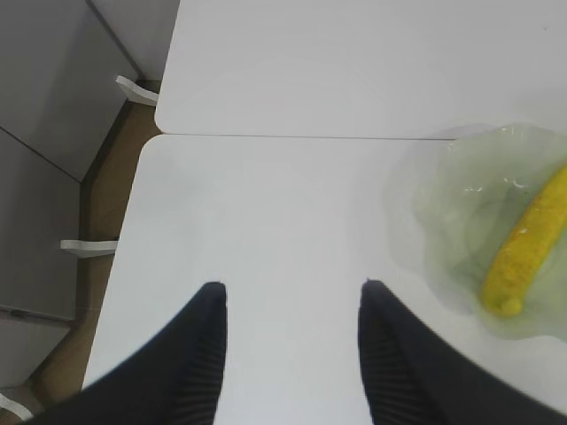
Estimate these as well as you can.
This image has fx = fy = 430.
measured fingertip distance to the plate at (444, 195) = 39.5cm.
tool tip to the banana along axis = 28.3cm.
